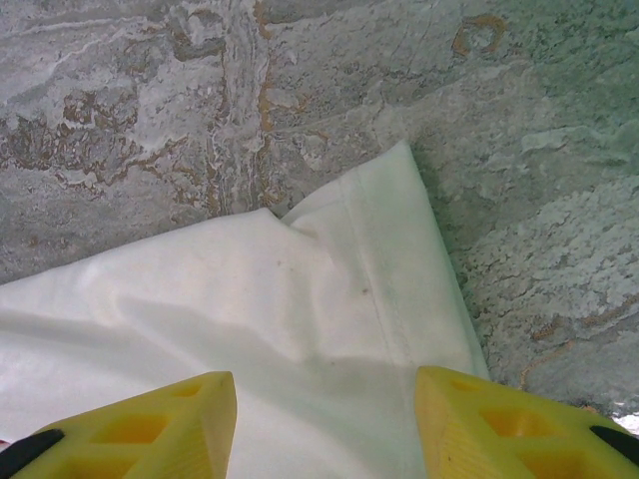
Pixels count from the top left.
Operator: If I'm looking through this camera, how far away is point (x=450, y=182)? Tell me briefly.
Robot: The z-distance from the camera to point (x=450, y=182) is 124 mm.
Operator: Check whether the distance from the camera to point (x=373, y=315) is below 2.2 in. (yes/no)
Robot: No
